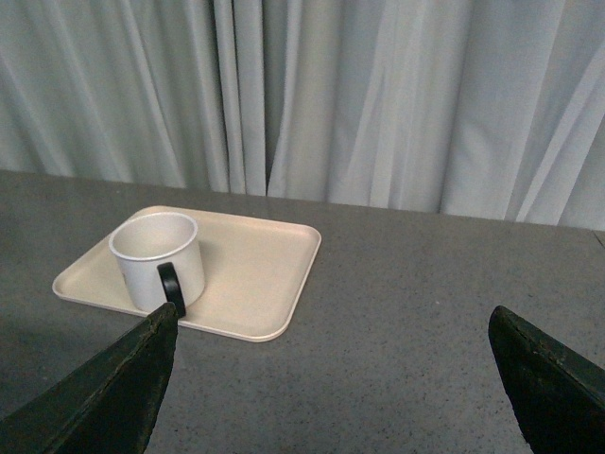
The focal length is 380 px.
> How far to the side of the end effector does the mug lie (m)? Return JSON. Positive means right.
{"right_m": -0.186}
> What's the depth of the mug in this frame (m)? Return JSON.
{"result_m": 0.448}
